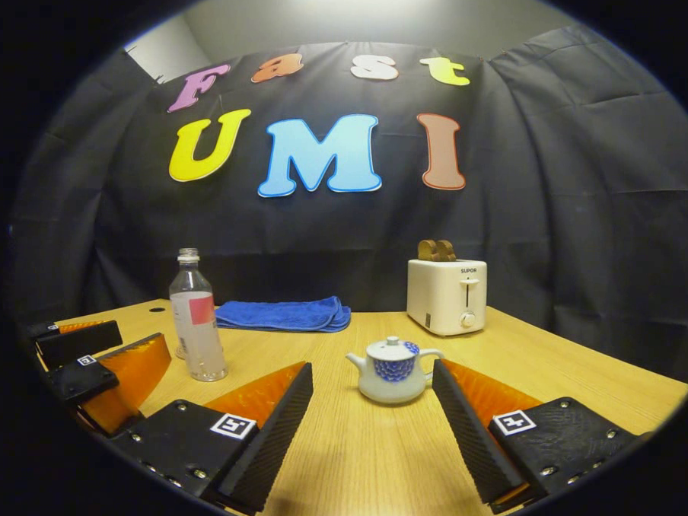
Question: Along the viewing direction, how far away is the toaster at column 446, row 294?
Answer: It's roughly 41.0 centimeters from the lens.

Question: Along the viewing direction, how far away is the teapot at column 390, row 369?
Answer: It's roughly 22.2 centimeters from the lens.

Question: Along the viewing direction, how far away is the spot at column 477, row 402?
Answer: It's roughly 8.4 centimeters from the lens.

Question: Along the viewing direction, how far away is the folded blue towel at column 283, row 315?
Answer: It's roughly 53.5 centimeters from the lens.

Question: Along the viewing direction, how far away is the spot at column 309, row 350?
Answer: It's roughly 39.9 centimeters from the lens.

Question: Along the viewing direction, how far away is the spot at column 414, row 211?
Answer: It's roughly 64.6 centimeters from the lens.

